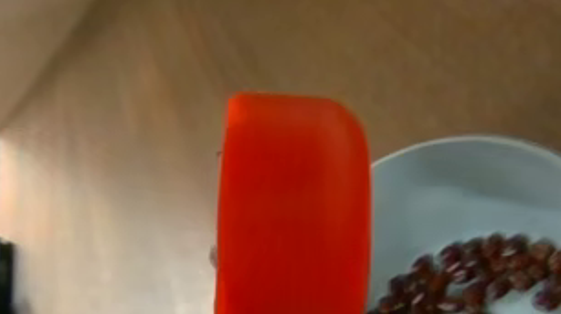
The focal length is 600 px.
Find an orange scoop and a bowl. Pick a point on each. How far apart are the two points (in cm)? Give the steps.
Orange scoop: at (295, 159), depth ~ 10.2 cm
Bowl: at (466, 187), depth ~ 18.8 cm
Difference across the image ~ 6.5 cm
Depth difference = 18.8 - 10.2 = 8.6 cm
Straight-line distance = sqrt(difference across the image**2 + depth difference**2) = sqrt(6.5**2 + 8.6**2) = 10.8 cm
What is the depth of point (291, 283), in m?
0.10
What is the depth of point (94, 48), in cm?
78.7
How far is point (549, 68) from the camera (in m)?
0.27
